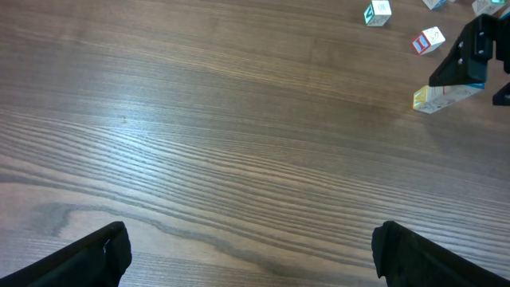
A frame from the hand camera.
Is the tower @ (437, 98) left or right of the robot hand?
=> Right.
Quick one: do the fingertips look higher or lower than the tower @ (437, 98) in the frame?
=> Lower.
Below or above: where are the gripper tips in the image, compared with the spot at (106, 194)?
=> Below.
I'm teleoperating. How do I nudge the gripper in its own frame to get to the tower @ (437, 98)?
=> 268 mm to the right; 33 mm down; 297 mm forward.
